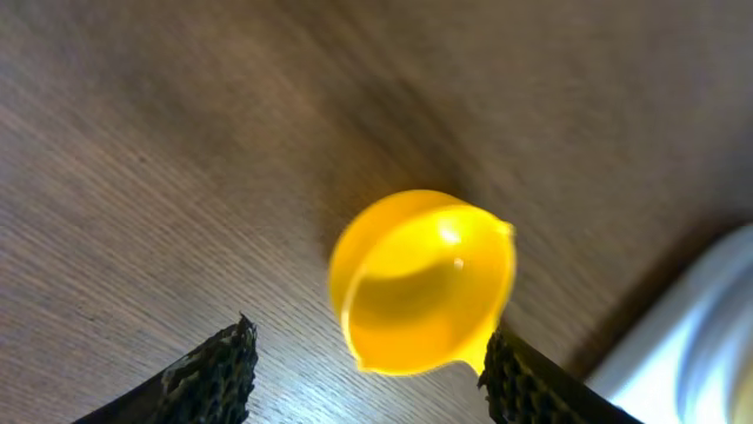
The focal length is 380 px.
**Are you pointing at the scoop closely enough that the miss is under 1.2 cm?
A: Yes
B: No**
B

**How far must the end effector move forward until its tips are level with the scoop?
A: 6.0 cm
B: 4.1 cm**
A

